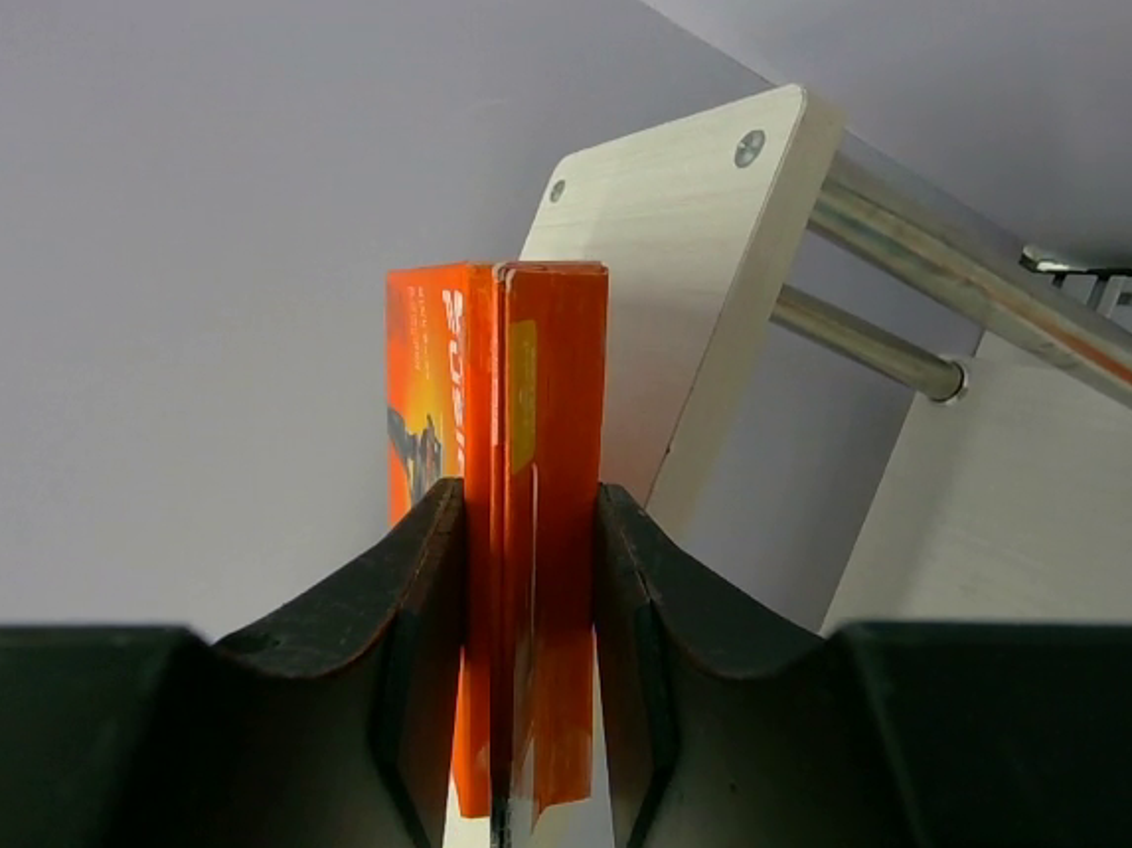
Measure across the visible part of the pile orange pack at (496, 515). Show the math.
Physical size ≈ 8.6 cm
Opposite edges: (496, 265), (496, 799)
Size in the image = 799 − 265 = 534 px
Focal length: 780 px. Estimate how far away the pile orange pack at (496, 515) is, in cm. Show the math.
Depth = focal length × physical size ÷ size in the image = 780 × 8.6 ÷ 534 = 12.6 cm
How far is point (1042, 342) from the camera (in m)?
0.277
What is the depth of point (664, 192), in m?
0.271
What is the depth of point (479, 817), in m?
0.132
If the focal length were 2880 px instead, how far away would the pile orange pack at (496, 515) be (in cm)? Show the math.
Depth = focal length × physical size ÷ size in the image = 2880 × 8.6 ÷ 534 = 46.4 cm
